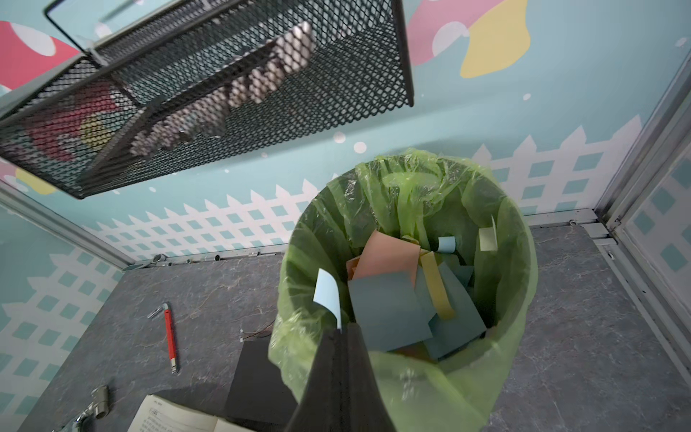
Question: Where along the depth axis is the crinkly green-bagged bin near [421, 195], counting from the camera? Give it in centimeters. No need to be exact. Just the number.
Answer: 28

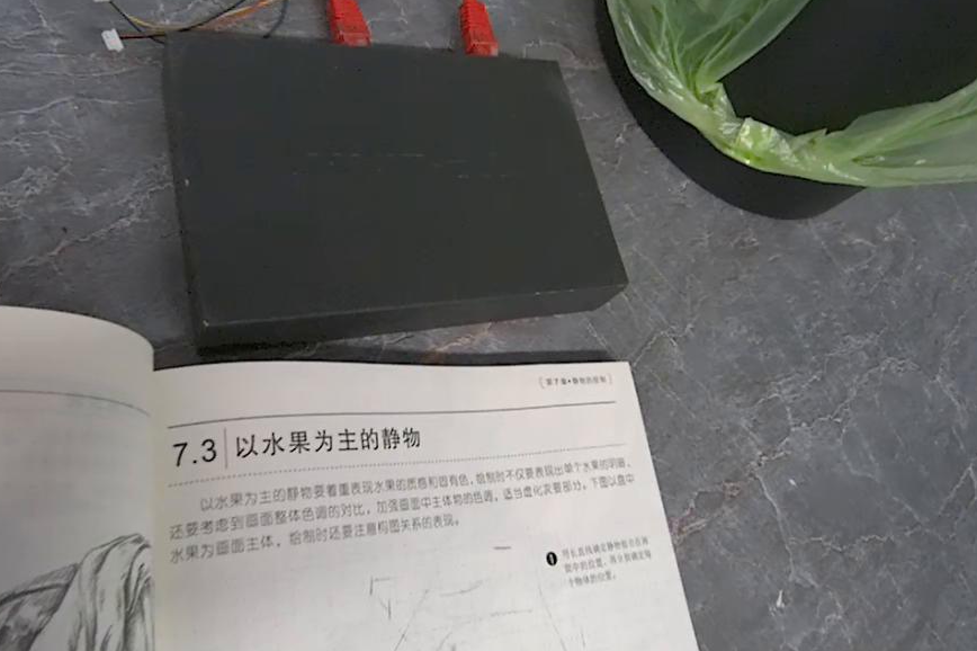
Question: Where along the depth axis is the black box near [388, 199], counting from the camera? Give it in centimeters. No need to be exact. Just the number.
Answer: 27

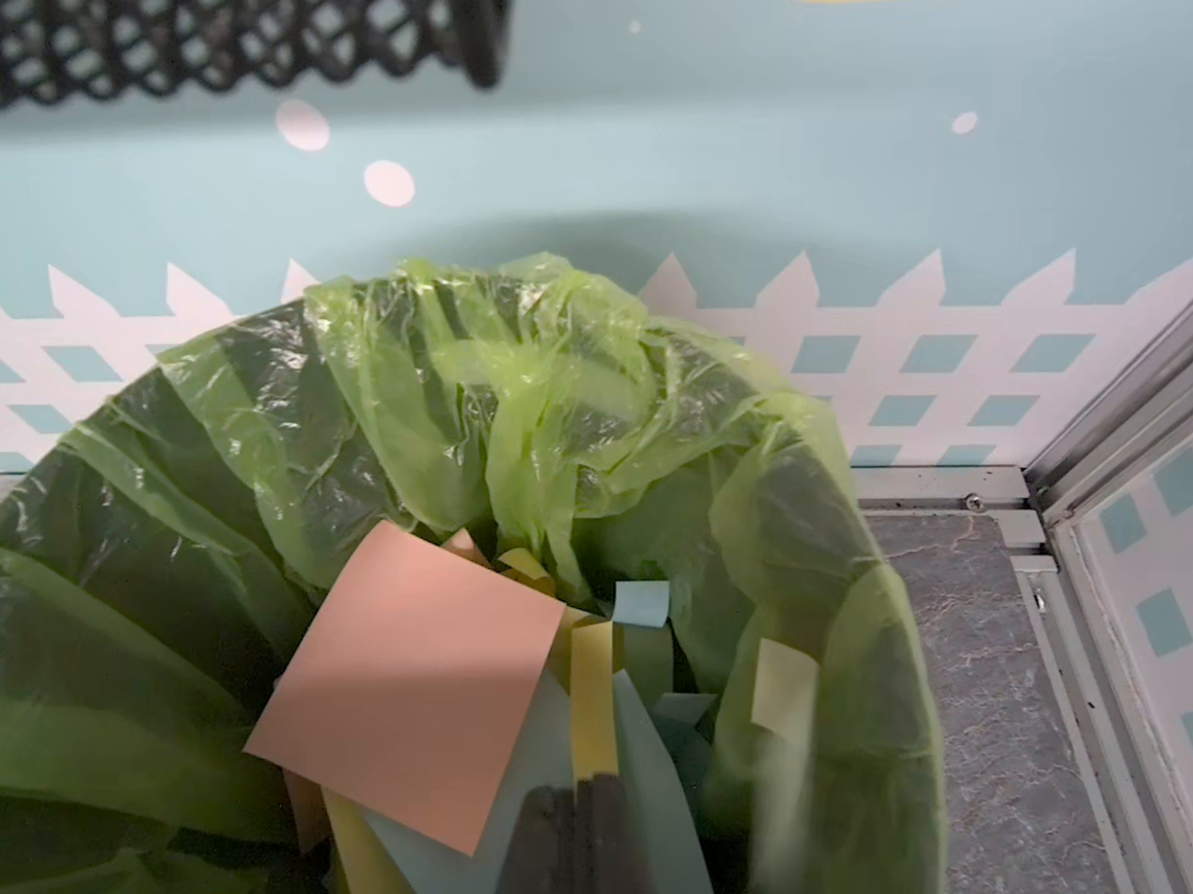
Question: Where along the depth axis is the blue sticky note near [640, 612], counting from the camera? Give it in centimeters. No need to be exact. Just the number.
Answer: 23

